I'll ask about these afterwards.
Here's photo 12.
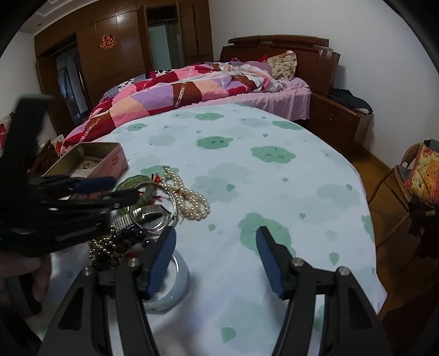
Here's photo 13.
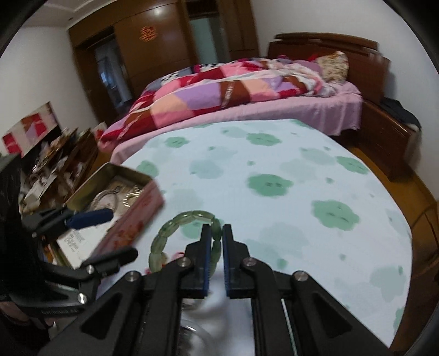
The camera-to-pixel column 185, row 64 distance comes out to 250.9 cm.
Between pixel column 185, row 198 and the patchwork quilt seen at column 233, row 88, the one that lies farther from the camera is the patchwork quilt seen at column 233, row 88.
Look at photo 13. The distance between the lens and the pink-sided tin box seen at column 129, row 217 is 19.8 cm.
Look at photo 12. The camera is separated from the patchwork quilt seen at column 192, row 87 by 93.3 cm.
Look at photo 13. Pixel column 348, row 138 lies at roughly 113.2 cm from the camera.
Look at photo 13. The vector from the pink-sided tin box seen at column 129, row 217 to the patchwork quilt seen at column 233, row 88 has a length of 91.7 cm.
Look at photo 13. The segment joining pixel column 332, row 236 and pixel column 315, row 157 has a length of 14.7 cm.
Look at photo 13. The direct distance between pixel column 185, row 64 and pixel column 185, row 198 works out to 326.1 cm.
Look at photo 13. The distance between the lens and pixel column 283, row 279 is 6.7 cm.
